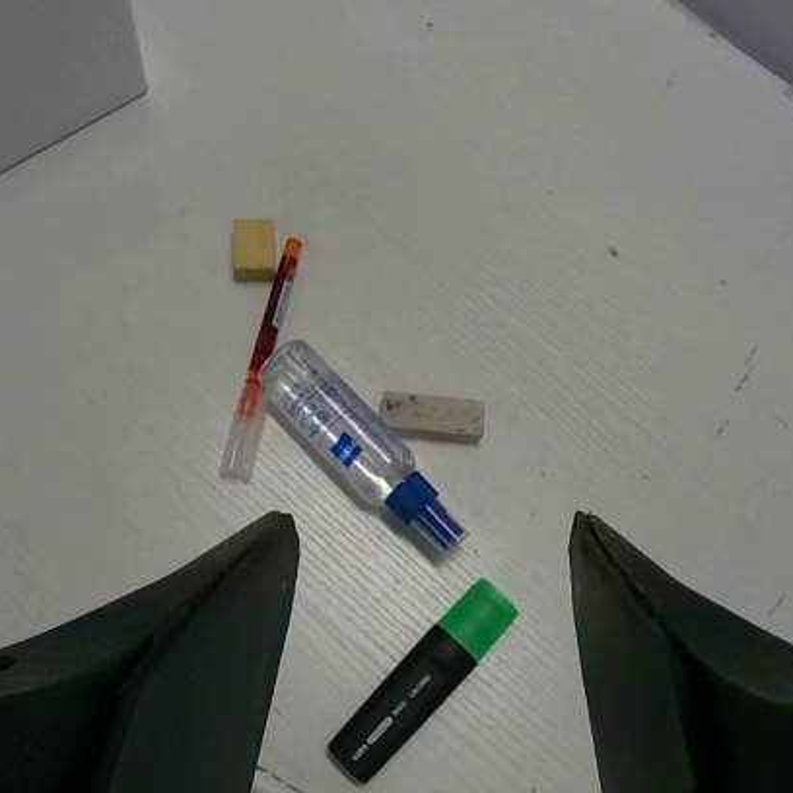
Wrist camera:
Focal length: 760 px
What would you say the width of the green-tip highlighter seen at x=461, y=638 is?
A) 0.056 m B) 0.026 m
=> B
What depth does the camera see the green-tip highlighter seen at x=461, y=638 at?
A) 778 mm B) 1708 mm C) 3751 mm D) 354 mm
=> D
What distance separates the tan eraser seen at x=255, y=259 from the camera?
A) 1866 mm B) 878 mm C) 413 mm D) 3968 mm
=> C
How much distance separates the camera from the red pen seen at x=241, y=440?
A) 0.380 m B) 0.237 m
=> A
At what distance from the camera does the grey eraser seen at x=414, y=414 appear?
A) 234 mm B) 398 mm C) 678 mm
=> B
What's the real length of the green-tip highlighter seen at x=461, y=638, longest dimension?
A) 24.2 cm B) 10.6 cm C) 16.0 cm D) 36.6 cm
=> B
